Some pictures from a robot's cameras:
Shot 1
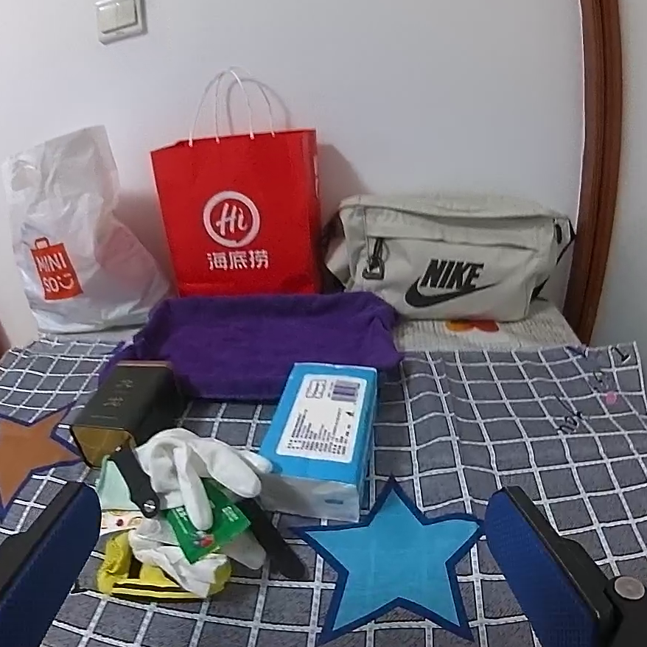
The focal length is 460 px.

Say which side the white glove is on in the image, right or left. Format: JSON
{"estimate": "left"}
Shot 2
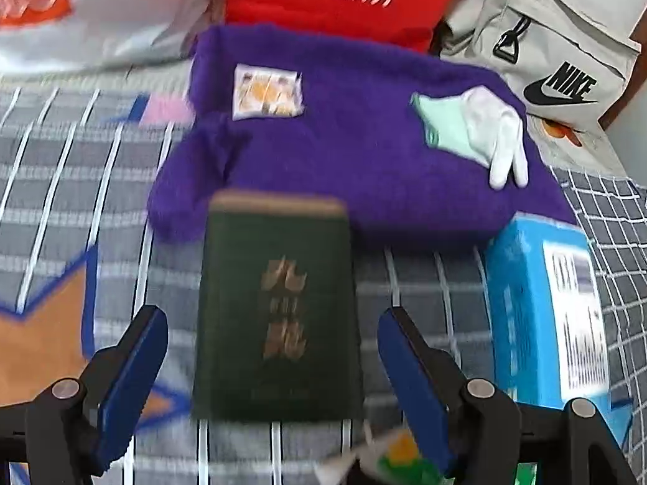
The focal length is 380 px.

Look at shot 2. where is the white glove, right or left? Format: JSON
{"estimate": "right"}
